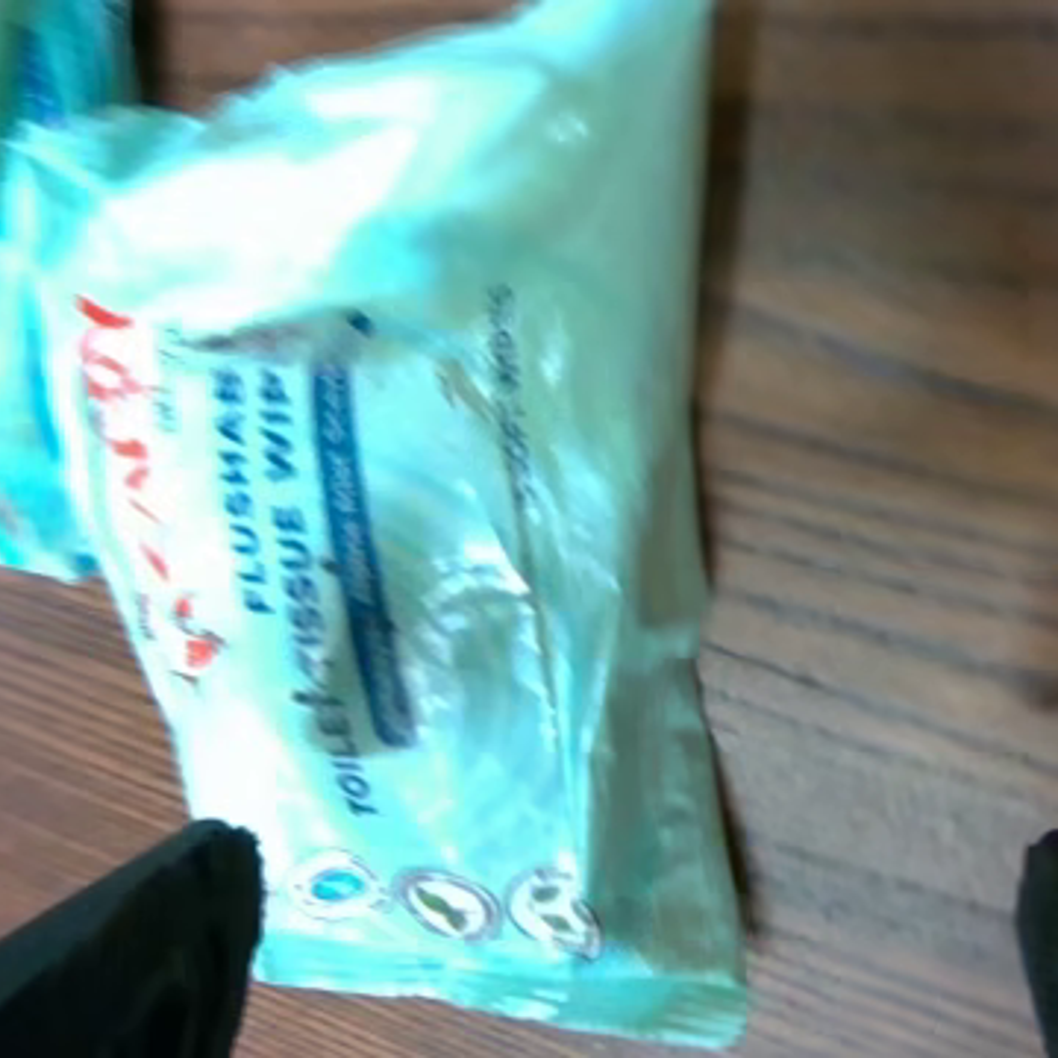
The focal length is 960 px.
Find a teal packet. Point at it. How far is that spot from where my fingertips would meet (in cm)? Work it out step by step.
Where the fingertips would meet: pixel (641, 875), depth ≈ 9.5 cm
Teal packet: pixel (368, 265), depth ≈ 8.9 cm
Ahead = object depth - fingertip depth = 8.9 - 9.5 = -0.6 cm
Right of the fingertips ≈ -2.6 cm
Down from the fingertips ≈ -5.9 cm
Straight-line distance = √(ahead² + right² + down²) = √((-0.6)² + (-2.6)² + (-5.9)²) = 6.5 cm
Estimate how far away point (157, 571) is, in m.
0.102
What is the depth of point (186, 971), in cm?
8.1
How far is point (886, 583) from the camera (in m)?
0.110
